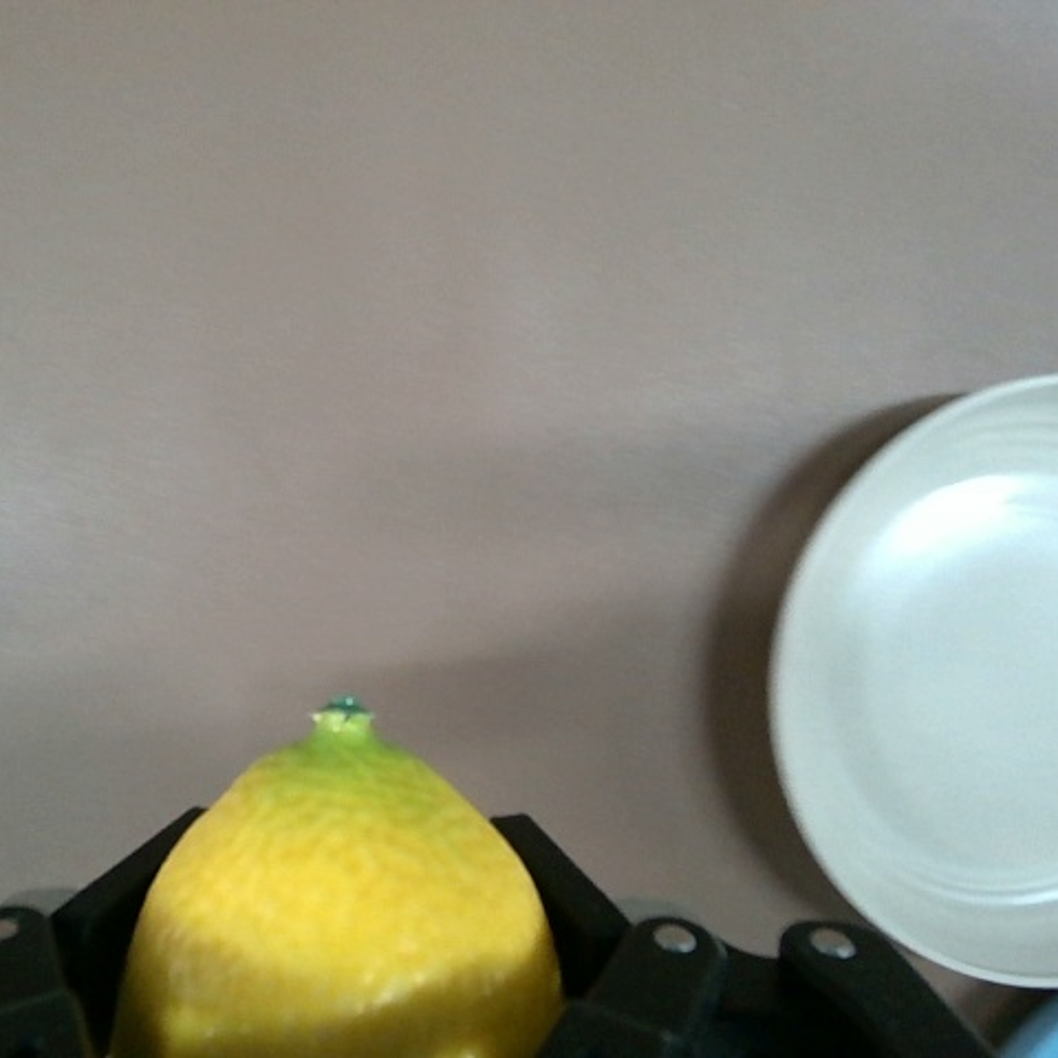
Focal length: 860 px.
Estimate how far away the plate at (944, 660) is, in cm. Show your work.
Actual size ≈ 17.6 cm
Edge pixels: (942, 406), (942, 962)
Apparent size = 962 - 406 = 556 px
Depth = focal length × actual size / apparent size = 860 × 17.6 / 556 = 27.2 cm
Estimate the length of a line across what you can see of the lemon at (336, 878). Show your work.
Actual size ≈ 5.0 cm
Edge pixels: (157, 878), (527, 878)
Apparent size = 527 - 157 = 370 px
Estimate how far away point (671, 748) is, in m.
0.286
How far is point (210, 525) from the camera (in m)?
0.270
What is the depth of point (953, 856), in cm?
28.2
